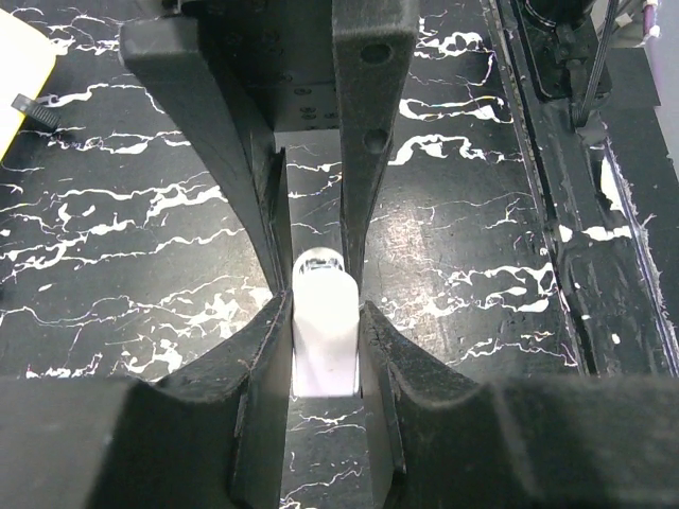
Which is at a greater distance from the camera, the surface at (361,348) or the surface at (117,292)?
The surface at (117,292).

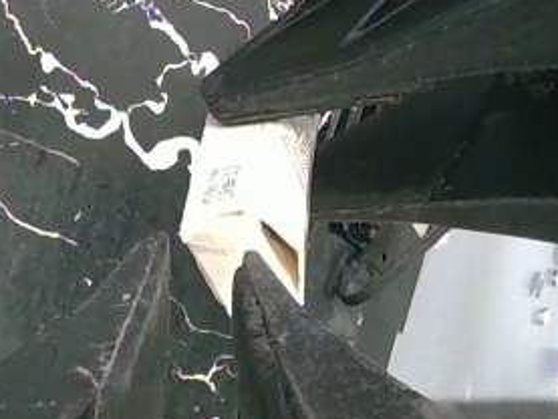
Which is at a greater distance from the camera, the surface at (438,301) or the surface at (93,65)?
The surface at (438,301).

